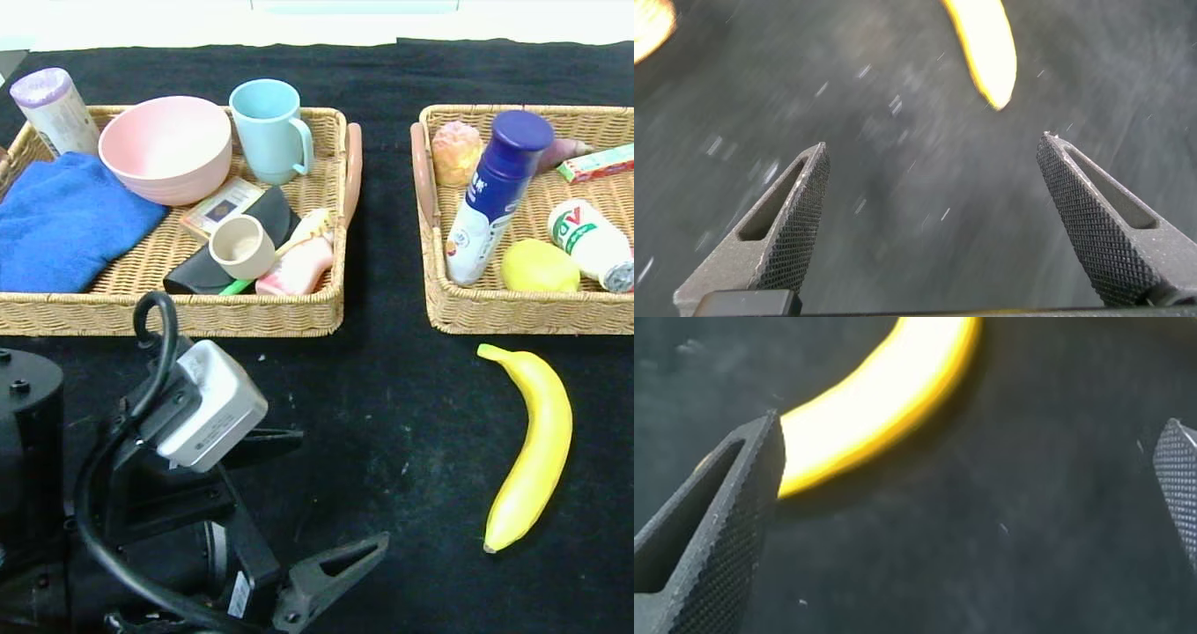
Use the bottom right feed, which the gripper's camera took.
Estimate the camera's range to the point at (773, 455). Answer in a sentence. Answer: The point at (773, 455) sits about 4.7 in away.
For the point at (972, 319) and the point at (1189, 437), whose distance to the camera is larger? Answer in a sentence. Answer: The point at (972, 319) is more distant.
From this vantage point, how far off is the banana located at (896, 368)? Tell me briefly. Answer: 9.4 in from the camera.
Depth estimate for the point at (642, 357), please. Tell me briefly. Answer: Approximately 11.6 in.
